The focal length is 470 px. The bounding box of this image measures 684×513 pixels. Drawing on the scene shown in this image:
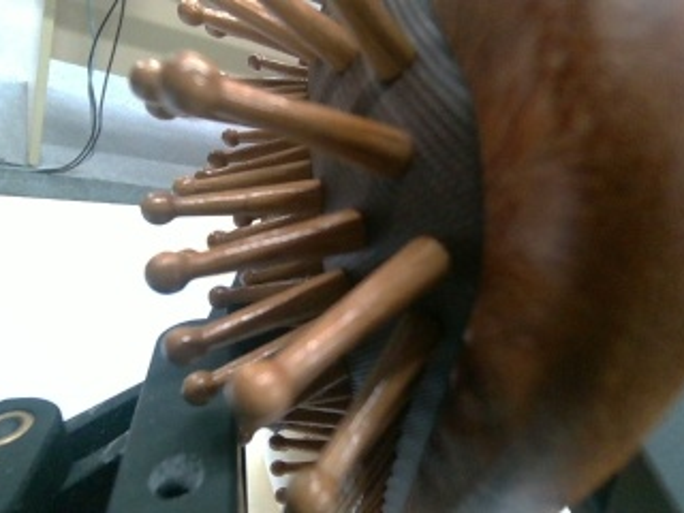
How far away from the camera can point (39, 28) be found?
114.5cm

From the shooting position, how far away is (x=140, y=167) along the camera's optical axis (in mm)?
1535

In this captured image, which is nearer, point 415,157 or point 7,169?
point 415,157

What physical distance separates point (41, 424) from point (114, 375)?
0.589ft

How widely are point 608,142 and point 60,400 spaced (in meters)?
0.23

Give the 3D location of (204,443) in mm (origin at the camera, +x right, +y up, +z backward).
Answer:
(-18, -25, -61)

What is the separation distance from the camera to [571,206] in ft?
0.15

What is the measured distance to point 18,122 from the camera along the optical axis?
4.753 feet

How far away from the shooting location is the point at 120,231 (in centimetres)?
32.0

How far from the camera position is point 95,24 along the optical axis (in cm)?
115.5

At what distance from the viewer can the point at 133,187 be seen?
1453 millimetres

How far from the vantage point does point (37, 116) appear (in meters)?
1.30

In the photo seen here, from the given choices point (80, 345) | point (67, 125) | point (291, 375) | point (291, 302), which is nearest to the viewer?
point (291, 375)

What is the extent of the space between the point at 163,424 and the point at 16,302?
0.22 m

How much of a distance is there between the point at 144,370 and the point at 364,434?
0.665 feet

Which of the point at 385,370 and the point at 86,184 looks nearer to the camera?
the point at 385,370

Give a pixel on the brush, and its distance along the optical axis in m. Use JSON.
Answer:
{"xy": [627, 244], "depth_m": 0.045}

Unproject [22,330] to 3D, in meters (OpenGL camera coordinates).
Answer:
(-0.155, -0.036, -0.220)
